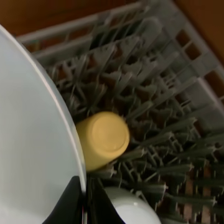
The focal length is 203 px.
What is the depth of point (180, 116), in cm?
40.4
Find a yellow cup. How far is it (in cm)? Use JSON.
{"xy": [101, 140], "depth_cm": 23.8}
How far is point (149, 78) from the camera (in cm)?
41.7
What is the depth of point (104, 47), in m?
0.41
